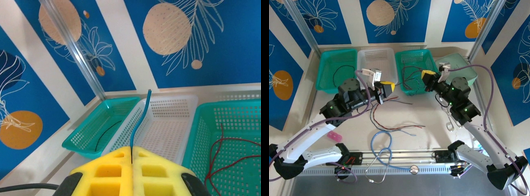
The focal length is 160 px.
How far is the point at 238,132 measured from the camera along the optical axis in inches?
19.79

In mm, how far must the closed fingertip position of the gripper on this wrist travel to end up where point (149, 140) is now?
570

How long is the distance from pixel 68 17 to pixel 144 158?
0.856 m

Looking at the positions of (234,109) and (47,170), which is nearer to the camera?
(234,109)

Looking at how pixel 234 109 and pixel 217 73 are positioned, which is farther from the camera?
pixel 217 73

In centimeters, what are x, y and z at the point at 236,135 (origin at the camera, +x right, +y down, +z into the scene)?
(33.8, 11.8, 50.1)

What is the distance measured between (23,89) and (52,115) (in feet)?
0.564

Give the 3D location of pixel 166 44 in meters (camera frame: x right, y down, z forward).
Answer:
(0.132, -0.190, 0.570)

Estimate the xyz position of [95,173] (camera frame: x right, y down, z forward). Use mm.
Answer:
(-14, 31, 66)

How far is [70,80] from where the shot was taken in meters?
0.847

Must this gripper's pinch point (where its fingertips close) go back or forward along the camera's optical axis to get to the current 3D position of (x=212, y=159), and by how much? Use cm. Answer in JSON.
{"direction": "forward", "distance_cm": 37.6}

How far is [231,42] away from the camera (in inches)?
17.92

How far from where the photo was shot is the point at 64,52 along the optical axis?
0.823 meters

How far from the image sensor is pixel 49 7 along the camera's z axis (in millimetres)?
741

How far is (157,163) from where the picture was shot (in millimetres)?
72

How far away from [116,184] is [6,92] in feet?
2.510

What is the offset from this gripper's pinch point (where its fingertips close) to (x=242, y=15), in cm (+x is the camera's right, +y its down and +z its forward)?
(28.8, -24.5, 31.4)

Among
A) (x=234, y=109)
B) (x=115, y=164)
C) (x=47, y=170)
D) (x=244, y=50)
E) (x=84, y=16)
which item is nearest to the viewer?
(x=115, y=164)

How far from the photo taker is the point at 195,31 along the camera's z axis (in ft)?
1.608

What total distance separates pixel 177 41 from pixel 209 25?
0.106 meters

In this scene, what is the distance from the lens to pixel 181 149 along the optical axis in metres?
0.424

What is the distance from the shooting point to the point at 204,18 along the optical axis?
0.458m

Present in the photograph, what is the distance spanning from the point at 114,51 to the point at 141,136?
394 millimetres

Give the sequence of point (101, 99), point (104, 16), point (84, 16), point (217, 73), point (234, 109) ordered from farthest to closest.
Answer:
point (101, 99)
point (84, 16)
point (104, 16)
point (217, 73)
point (234, 109)

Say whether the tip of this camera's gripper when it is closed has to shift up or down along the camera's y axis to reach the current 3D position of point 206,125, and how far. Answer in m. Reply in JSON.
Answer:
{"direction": "down", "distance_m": 0.059}

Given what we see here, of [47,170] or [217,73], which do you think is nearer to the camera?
[217,73]

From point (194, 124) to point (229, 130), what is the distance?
0.463 ft
